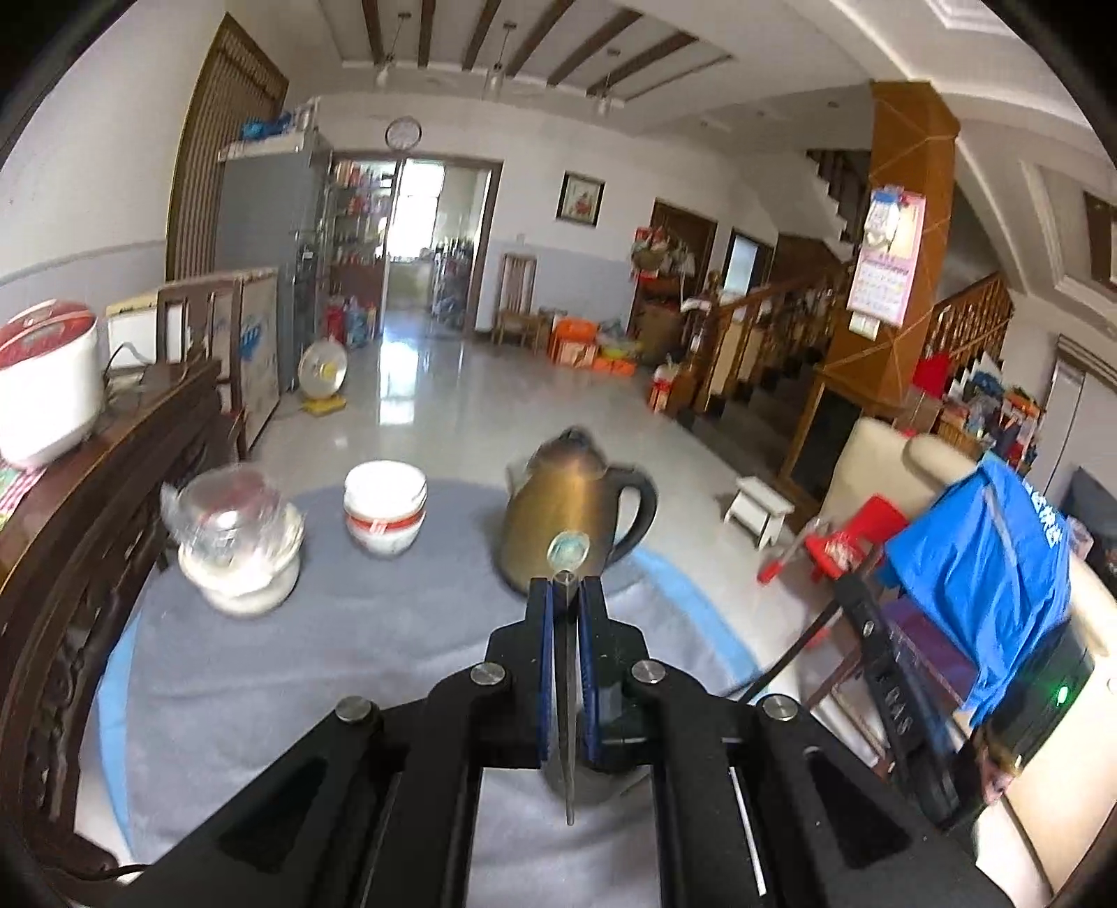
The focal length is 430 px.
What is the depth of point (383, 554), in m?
0.58
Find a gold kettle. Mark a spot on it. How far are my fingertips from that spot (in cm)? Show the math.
Where the fingertips would meet: pixel (556, 591), depth ≈ 13.1 cm
Gold kettle: pixel (560, 518), depth ≈ 53.0 cm
Ahead = object depth - fingertip depth = 53.0 - 13.1 = 39.9 cm
Right of the fingertips ≈ 0.4 cm
Down from the fingertips ≈ 1.3 cm
Total distance = sqrt(ahead^2 + right^2 + down^2) = sqrt(39.9^2 + 0.4^2 + 1.3^2) = 39.9 cm
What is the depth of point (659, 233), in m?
4.40
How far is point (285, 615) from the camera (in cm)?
45.6
